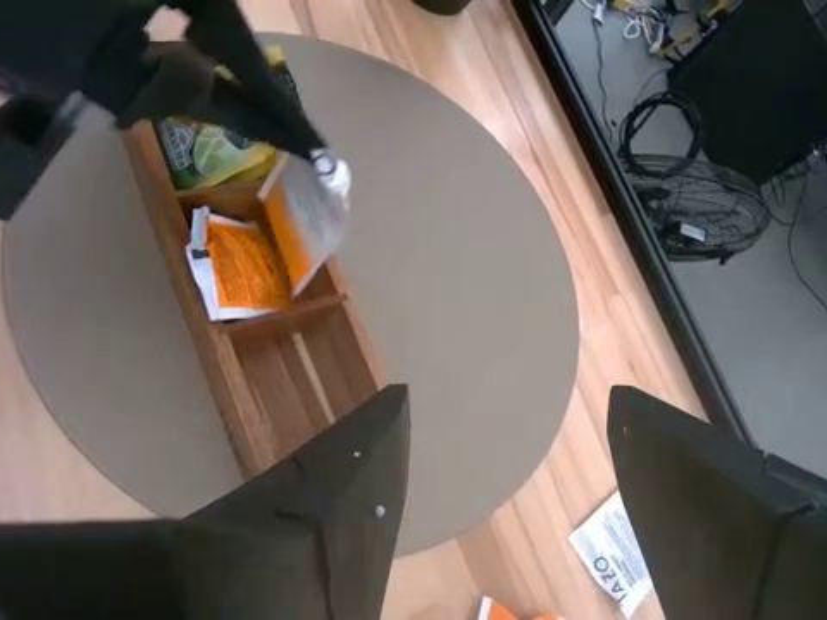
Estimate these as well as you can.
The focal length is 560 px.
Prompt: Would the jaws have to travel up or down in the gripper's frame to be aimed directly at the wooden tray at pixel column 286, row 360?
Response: down

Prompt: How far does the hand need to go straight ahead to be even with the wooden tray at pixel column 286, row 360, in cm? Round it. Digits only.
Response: 20

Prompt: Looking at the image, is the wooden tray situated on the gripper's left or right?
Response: left

